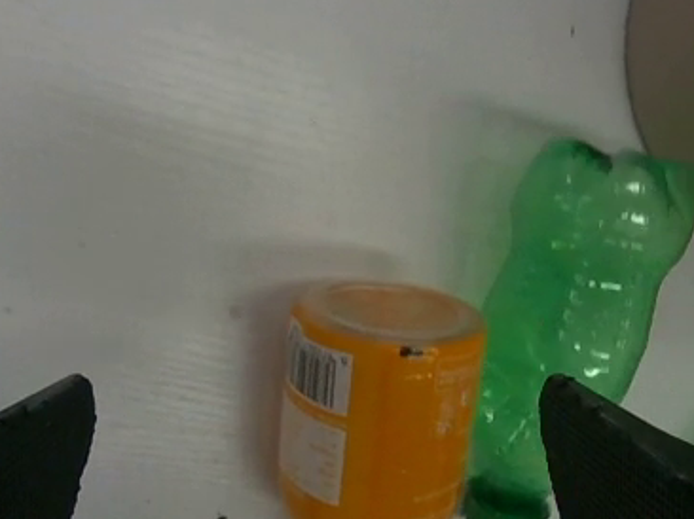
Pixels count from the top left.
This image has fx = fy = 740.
<question>If the arm must approach the orange bottle at [383, 360] from the side without crossing over the green bottle at [603, 226] in the image, should it come from the right or left?</question>
<answer>left</answer>
<question>If this image were projected onto a thin translucent screen, which side of the orange bottle at [383, 360] would the green bottle at [603, 226] seem to be on, right or left, to someone standing behind the screen?</question>
<answer>left</answer>
